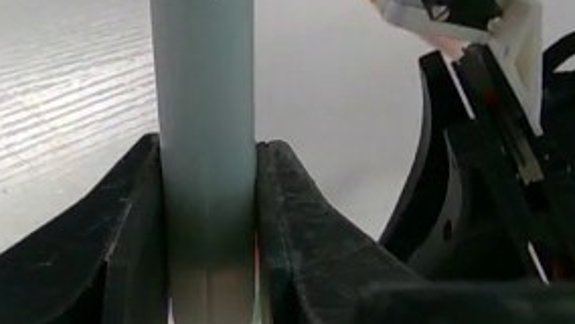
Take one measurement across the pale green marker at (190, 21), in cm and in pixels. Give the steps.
Actual size ≈ 1.4 cm
Endpoints: (153, 22), (254, 21)
Size in the image = √((254 − 153)² + (22 − 21)²) = 101 px
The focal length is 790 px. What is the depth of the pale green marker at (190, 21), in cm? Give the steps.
Distance = focal length × actual size ÷ size in the image = 790 × 1.4 ÷ 101 = 11.0 cm
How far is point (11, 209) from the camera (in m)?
0.356
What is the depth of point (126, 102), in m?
0.405
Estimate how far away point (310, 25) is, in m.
0.481
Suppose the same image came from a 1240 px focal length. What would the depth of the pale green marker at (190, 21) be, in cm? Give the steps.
Distance = focal length × actual size ÷ size in the image = 1240 × 1.4 ÷ 101 = 17.2 cm
